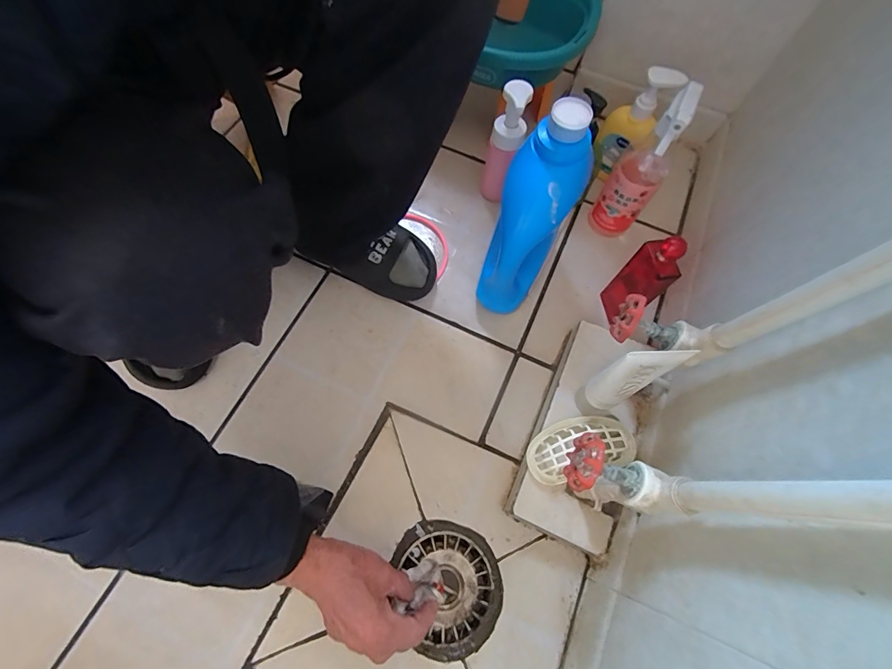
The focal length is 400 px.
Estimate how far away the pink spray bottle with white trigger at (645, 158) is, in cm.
53.7
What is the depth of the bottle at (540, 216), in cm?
47.8
